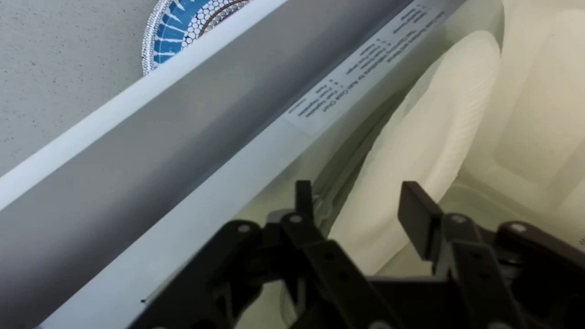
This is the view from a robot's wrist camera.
distant one of the printed label at 365,68, the white dish at 434,123:
the white dish
the surface at 156,159 camera depth:
16.9 centimeters
farther from camera (the surface at 321,227 vs the surface at 194,69):
the surface at 321,227
distance from camera to the surface at 320,18:
19.8 centimeters
dist the printed label at 365,68 to the white dish at 434,123:
9.8 centimeters
